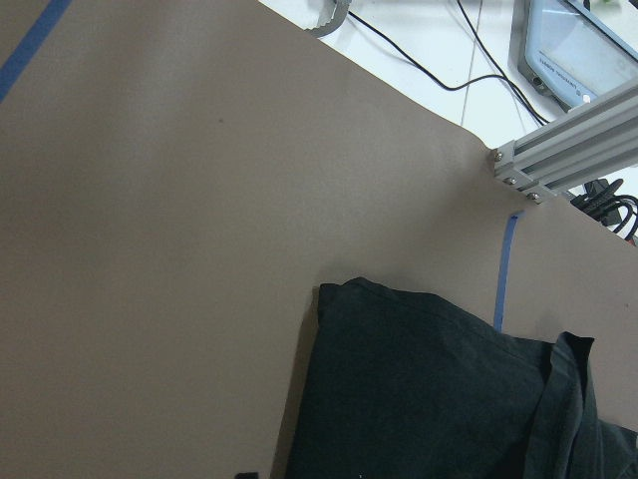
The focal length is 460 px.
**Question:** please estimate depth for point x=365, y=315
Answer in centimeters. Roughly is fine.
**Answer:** Approximately 33cm.

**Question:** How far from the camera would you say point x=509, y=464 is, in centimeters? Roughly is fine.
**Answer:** It's 36cm away.

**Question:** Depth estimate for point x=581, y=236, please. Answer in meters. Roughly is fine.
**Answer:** 0.49m from the camera.

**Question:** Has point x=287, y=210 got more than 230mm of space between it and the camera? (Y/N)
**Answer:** Y.

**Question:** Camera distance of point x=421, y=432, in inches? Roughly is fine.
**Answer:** Somewhere near 13in.

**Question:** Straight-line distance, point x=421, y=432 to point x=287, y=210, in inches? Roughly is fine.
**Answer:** It comes to 7in.

